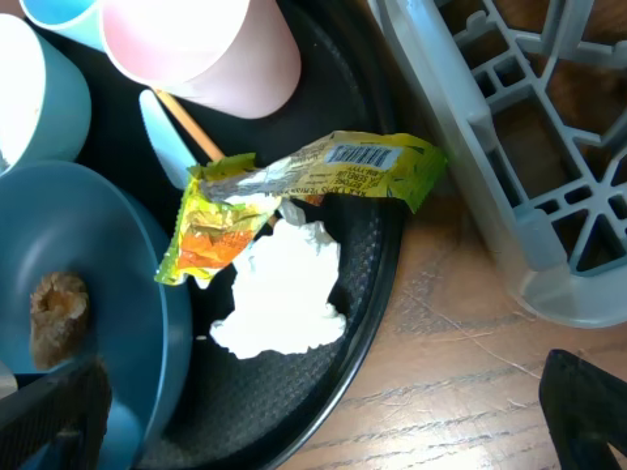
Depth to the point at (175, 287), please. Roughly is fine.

22 centimetres

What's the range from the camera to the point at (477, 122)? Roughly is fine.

11 centimetres

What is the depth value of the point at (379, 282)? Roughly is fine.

21 centimetres

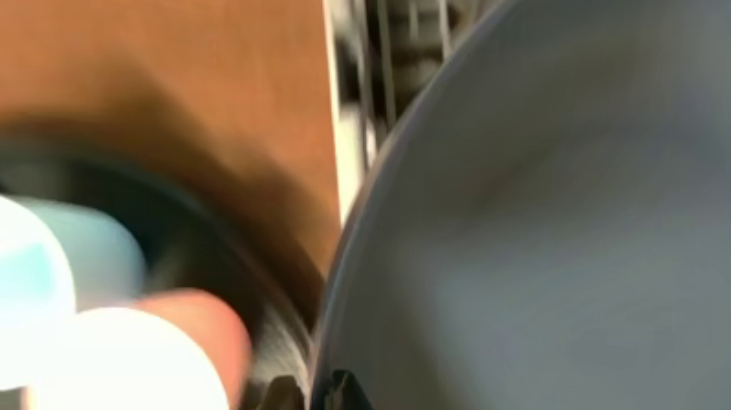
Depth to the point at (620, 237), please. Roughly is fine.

16 centimetres

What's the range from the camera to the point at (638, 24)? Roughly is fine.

15 centimetres

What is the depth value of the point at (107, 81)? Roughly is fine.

31 centimetres

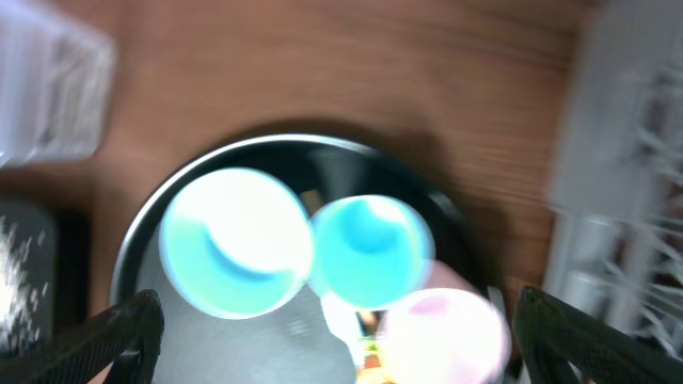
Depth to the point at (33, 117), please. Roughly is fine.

26 centimetres

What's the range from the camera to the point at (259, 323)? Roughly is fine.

33 centimetres

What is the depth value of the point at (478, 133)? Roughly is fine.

29 centimetres

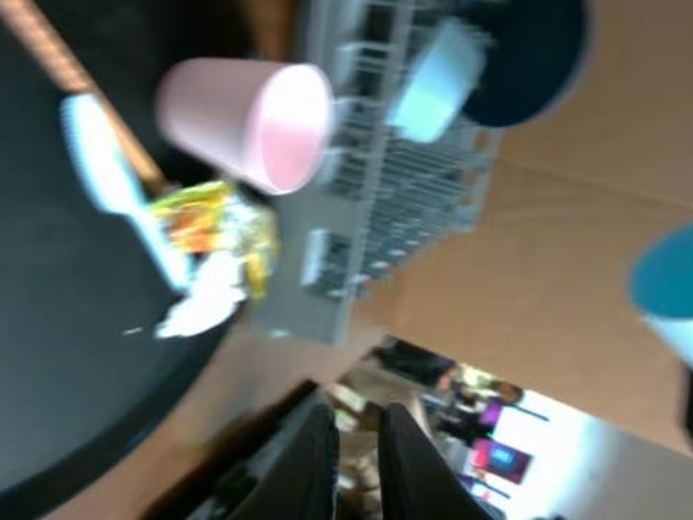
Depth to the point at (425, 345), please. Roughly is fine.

97 centimetres

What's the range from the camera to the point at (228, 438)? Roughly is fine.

52 centimetres

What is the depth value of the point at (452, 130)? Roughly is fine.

79 centimetres

